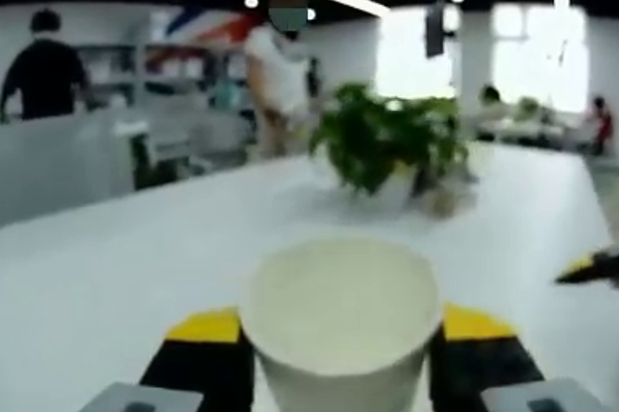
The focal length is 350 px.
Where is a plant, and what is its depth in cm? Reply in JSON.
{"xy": [375, 137], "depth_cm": 71.7}
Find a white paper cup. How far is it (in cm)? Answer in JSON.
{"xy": [352, 282], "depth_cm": 10.7}
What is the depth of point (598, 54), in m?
3.929
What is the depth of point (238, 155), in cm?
271.5
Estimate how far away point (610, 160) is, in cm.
401.3
